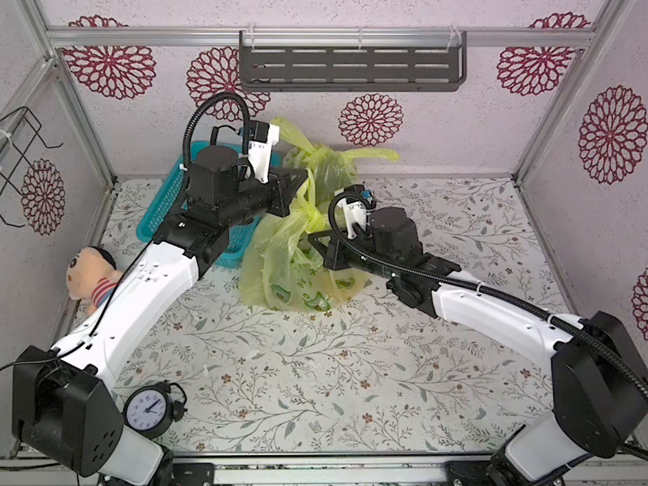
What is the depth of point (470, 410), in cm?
84.3
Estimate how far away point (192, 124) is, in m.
0.549
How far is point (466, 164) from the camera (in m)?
1.271
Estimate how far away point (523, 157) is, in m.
1.228
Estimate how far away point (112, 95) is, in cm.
107.2
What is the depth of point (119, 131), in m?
1.130
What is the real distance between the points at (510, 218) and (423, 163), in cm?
27.6
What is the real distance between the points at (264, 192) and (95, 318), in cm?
29.6
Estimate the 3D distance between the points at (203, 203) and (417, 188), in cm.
78.5
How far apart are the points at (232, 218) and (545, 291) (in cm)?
78.8
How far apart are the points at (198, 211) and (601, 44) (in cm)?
94.2
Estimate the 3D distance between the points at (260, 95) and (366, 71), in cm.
27.6
